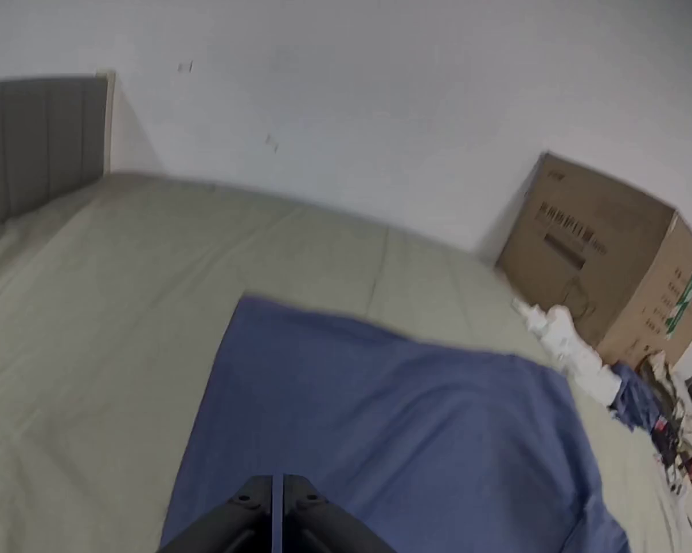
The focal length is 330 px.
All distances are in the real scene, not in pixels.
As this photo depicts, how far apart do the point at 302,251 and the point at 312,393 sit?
390 mm

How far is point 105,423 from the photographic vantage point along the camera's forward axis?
0.215 meters

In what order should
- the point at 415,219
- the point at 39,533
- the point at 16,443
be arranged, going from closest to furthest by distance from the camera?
the point at 39,533 → the point at 16,443 → the point at 415,219

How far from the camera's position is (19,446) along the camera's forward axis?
0.496 feet

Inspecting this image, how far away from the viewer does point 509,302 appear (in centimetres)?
88.7

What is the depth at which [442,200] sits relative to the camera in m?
1.140

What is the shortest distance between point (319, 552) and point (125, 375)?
308 millimetres

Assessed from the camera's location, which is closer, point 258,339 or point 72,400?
point 72,400

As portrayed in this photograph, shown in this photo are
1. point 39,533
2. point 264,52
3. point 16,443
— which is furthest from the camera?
point 264,52

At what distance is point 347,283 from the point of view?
612mm

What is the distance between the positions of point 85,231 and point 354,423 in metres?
0.607

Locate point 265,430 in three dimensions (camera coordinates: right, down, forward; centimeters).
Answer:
(-7.4, 14.6, 27.9)

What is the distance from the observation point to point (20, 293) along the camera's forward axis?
0.305m

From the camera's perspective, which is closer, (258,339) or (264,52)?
(258,339)

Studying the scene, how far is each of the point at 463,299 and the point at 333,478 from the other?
1.938 feet

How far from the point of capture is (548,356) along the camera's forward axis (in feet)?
2.221

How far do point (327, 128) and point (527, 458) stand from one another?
1.006m

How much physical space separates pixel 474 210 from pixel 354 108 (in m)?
0.552

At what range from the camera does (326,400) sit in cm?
33.8

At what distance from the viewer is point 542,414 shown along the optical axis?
17.28 inches

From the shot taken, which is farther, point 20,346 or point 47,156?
point 47,156

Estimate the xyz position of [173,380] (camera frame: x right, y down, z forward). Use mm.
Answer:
(-177, 104, 290)

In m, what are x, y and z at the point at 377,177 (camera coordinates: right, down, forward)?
(0.113, -0.337, 1.089)
